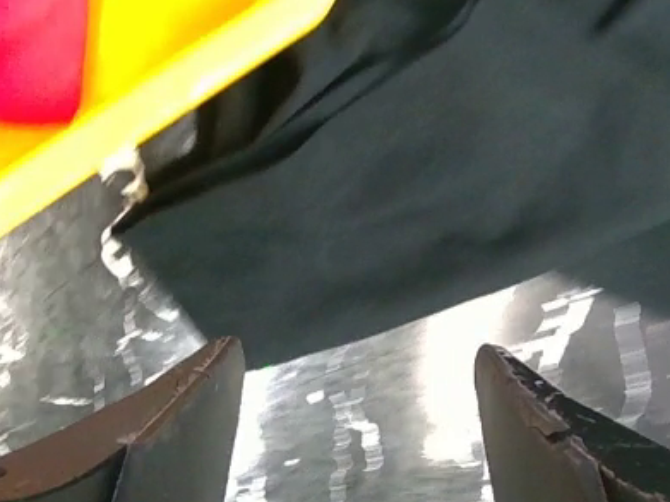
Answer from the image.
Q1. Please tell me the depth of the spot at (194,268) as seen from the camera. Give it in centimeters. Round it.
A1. 25 cm, roughly.

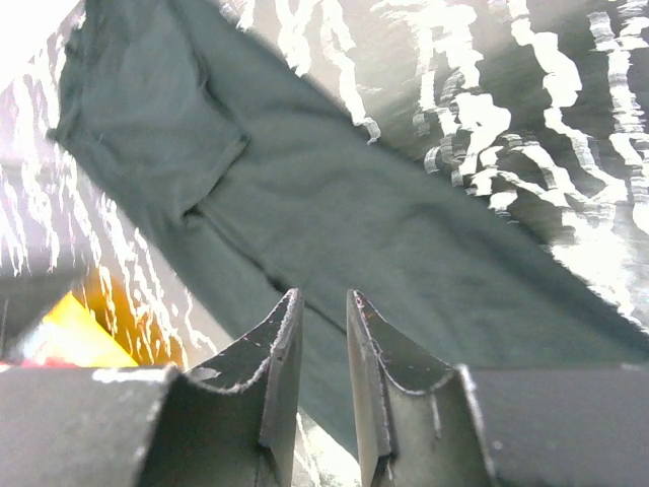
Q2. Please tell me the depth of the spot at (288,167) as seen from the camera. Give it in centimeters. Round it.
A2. 37 cm, roughly.

